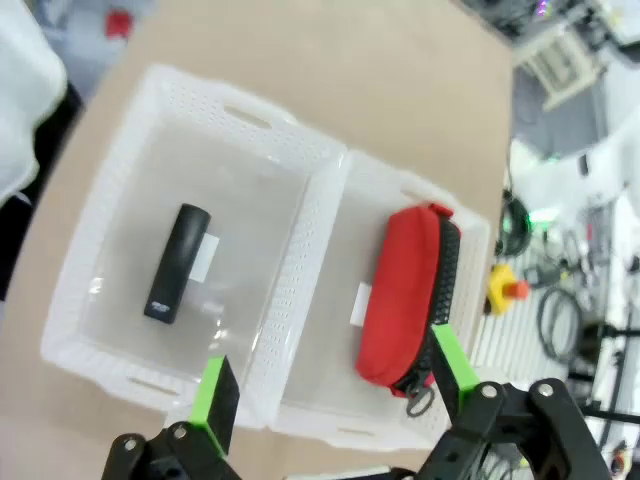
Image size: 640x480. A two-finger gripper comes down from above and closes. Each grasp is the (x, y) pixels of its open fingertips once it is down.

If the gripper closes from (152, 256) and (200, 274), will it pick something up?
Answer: Yes

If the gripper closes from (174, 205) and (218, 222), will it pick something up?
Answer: No

